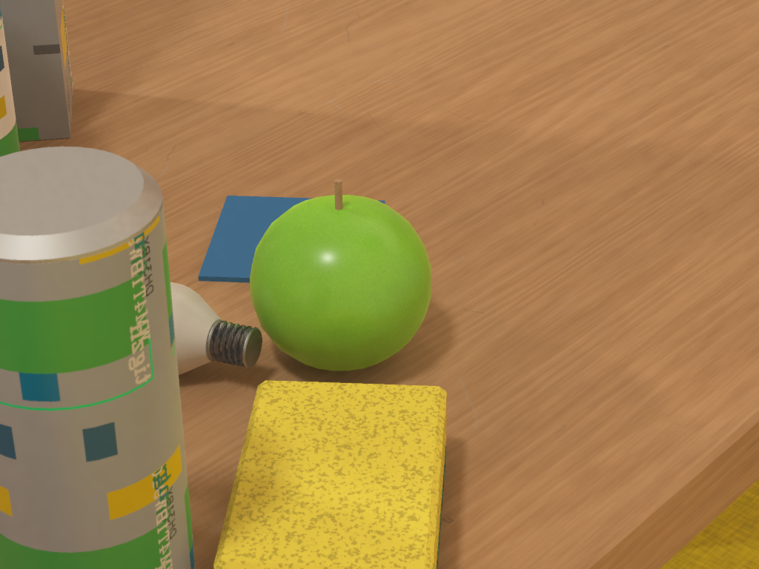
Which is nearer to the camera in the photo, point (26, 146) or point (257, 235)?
point (257, 235)

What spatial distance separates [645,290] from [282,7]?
312mm

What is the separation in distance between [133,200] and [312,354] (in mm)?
166

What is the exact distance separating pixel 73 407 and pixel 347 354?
161mm

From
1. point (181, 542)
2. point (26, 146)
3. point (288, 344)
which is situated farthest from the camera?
point (26, 146)

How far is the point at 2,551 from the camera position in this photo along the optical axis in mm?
436

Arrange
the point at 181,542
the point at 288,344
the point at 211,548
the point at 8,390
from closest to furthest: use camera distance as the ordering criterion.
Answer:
the point at 8,390
the point at 181,542
the point at 211,548
the point at 288,344

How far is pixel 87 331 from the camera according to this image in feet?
1.30

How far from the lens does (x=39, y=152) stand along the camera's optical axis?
0.42 meters

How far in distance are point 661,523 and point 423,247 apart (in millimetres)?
120

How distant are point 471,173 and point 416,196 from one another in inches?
1.17

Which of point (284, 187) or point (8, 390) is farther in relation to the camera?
point (284, 187)

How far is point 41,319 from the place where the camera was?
39.1cm

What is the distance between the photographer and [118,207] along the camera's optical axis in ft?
1.30

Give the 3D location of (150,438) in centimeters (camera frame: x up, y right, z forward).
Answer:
(-3.8, -5.6, 42.1)

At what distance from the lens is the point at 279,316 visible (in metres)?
0.55

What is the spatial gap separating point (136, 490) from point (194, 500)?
95 millimetres

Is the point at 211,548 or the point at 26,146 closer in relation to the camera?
the point at 211,548

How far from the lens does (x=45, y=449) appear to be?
1.345 ft

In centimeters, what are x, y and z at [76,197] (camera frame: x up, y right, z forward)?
(2.0, -7.1, 40.0)

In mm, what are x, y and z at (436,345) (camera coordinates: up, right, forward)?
(-21, 20, 589)

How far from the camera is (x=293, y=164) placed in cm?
70.8

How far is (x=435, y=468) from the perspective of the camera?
0.49 m
